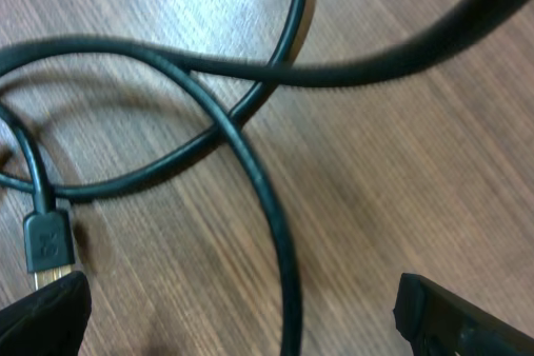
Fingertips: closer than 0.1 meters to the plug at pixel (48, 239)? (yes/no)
Yes.
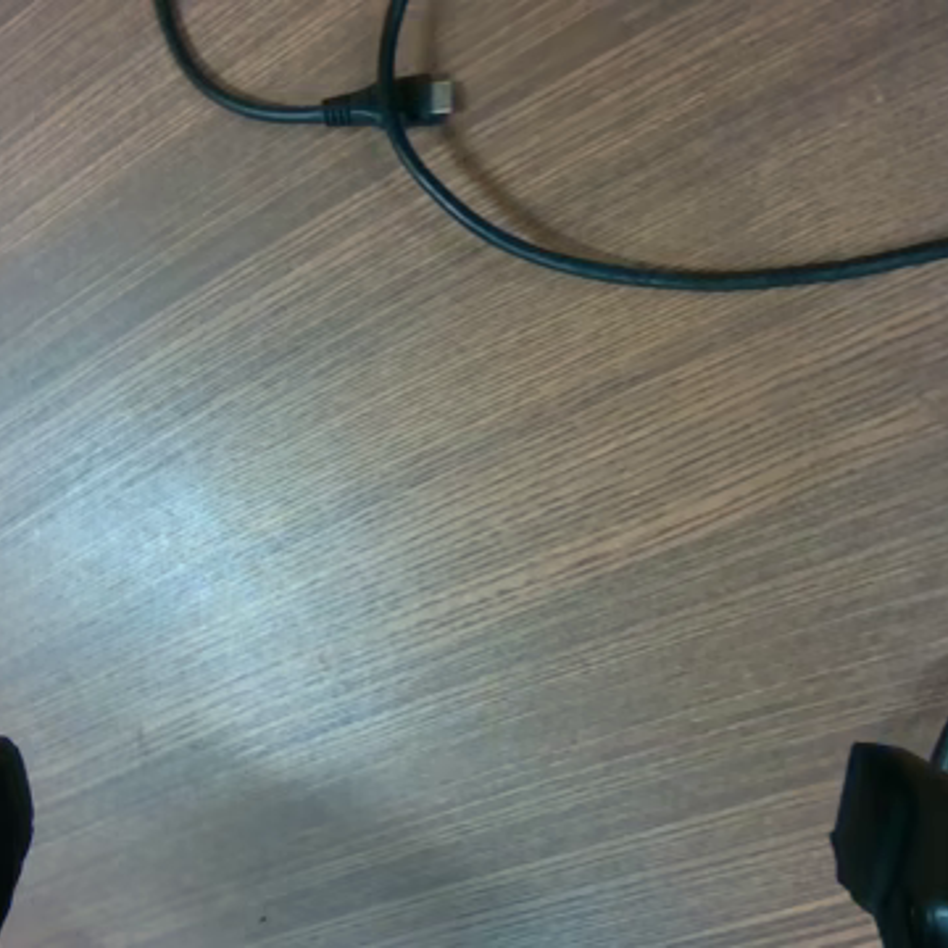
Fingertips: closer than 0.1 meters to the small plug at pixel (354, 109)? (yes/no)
No.
